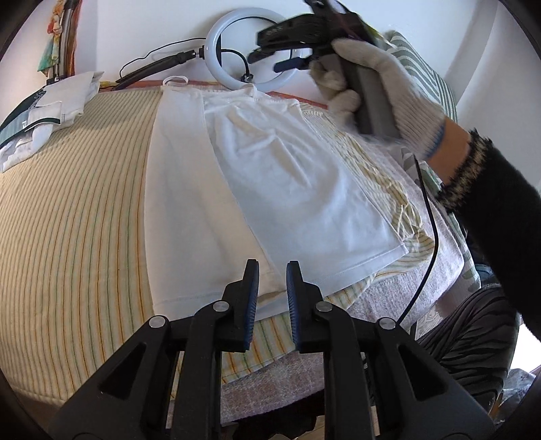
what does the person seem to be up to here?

They seem to be folding or straightening a piece of clothing using hand-held grippers.

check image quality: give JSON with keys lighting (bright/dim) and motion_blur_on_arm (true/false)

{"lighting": "bright", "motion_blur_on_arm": true}

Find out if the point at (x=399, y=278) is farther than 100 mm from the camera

Yes.

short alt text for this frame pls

Pale garment laid out on a striped bed

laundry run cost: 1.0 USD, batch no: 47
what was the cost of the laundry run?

1.0 USD

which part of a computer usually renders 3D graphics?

the GPU

